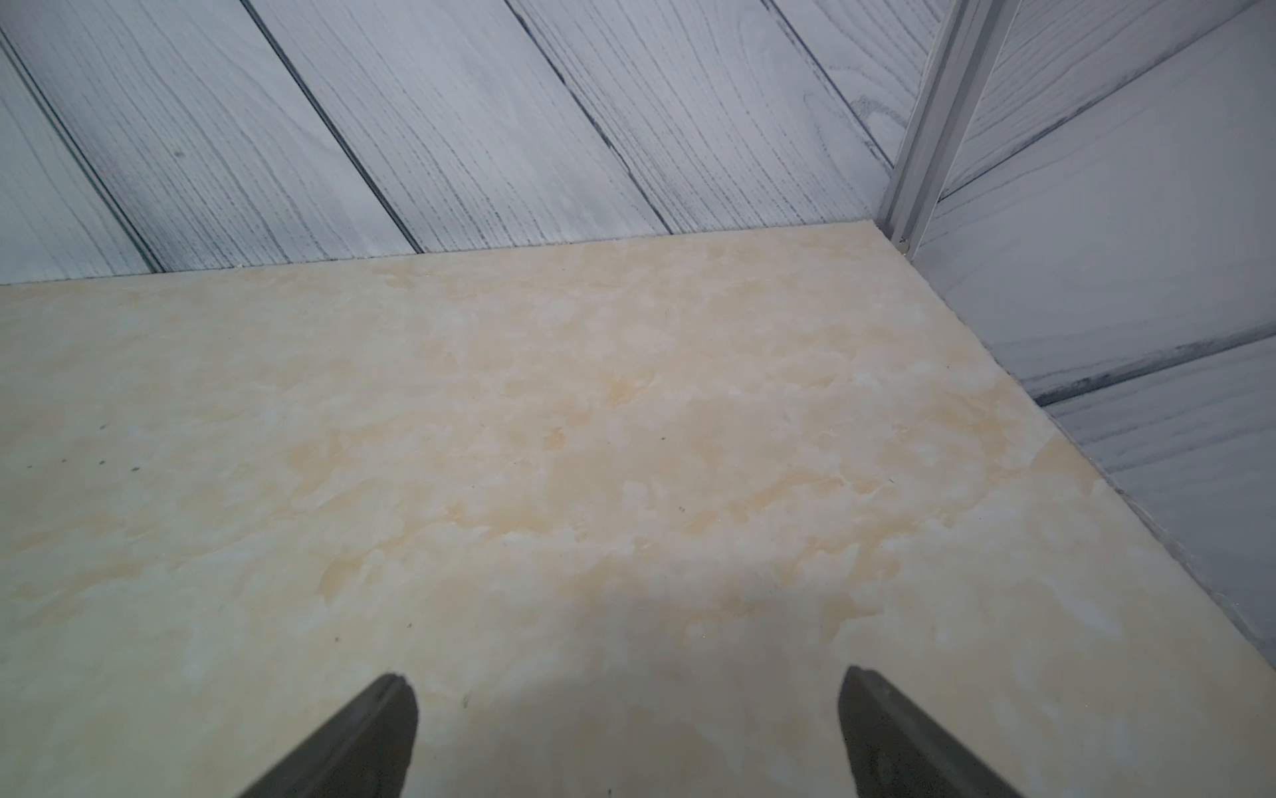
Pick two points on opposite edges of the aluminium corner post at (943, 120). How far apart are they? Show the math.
True size ≈ 4.1 cm
Endpoints: (915, 109), (966, 130)
Size in pixels = √((966 − 915)² + (130 − 109)²) = 55 px
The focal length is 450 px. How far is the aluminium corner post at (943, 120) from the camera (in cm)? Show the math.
Depth = focal length × true size ÷ size in pixels = 450 × 4.1 ÷ 55 = 33.5 cm
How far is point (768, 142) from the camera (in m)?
0.36
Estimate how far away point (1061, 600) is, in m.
0.18
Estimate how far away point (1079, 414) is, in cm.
26.6
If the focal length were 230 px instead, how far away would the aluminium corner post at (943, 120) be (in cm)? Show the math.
Depth = focal length × true size ÷ size in pixels = 230 × 4.1 ÷ 55 = 17.1 cm
